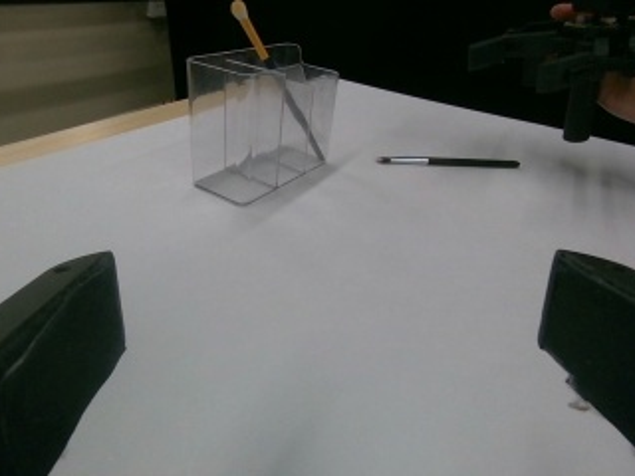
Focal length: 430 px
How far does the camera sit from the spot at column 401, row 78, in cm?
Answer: 91.8
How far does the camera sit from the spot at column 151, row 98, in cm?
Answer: 169.9
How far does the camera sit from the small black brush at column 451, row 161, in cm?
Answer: 45.0
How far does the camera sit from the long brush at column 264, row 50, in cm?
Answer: 35.7
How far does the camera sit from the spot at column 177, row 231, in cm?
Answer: 29.5
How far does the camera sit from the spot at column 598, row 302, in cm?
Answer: 8.3
